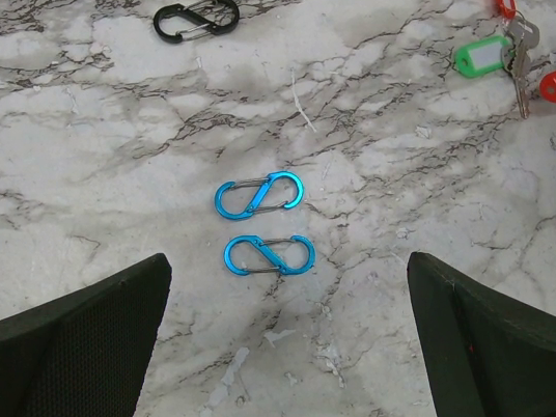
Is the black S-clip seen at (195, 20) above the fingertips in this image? Yes.
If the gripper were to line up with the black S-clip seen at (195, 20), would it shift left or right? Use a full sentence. In the photo, the black S-clip seen at (195, 20) is found to the left of the gripper.
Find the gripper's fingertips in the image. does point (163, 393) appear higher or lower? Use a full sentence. In the image, point (163, 393) appears lower than the gripper's fingertips.
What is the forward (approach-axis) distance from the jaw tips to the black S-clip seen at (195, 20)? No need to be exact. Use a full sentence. Depth-wise, along the approach, the black S-clip seen at (195, 20) lies in front of the fingers by 16 cm.
